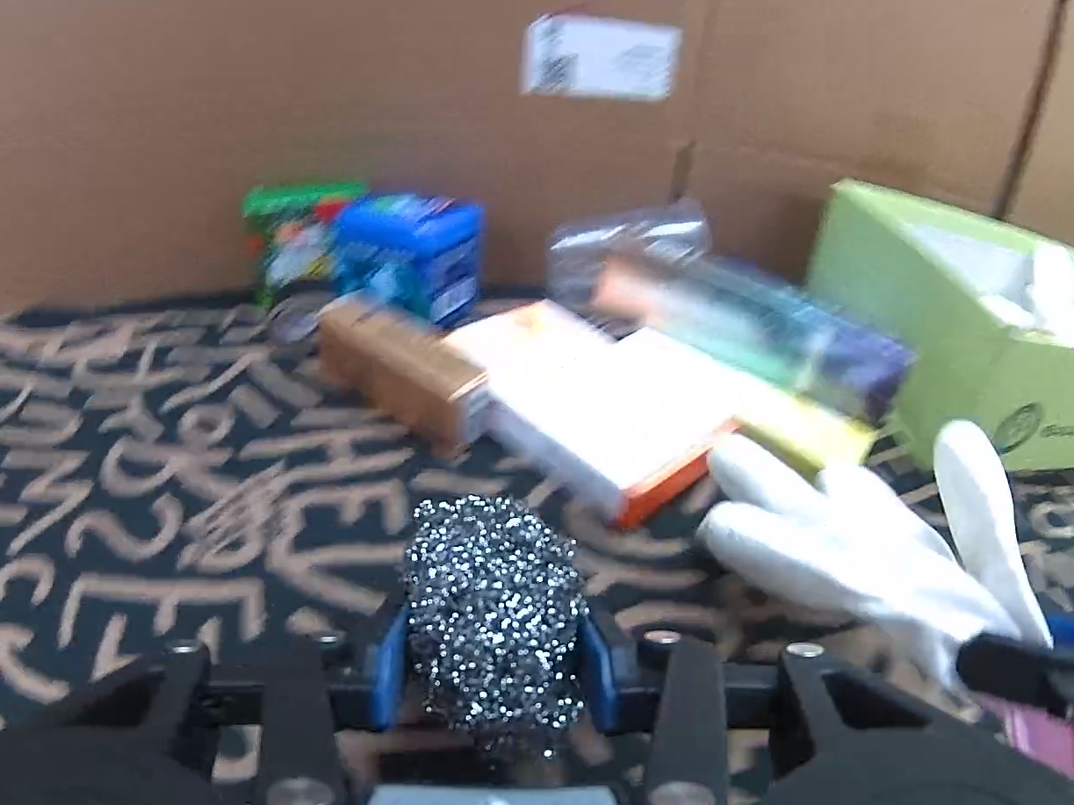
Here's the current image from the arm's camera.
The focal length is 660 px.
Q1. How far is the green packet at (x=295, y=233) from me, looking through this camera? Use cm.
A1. Looks like 30.7 cm.

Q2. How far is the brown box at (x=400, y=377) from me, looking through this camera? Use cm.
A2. Looks like 24.9 cm.

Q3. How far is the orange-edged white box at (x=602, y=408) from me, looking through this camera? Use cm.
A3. Looks like 25.0 cm.

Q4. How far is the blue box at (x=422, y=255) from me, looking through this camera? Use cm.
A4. Looks like 28.1 cm.

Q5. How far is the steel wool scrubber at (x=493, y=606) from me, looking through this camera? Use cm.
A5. Looks like 12.9 cm.

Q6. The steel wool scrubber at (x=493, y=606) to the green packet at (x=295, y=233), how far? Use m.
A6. Close to 0.249 m.

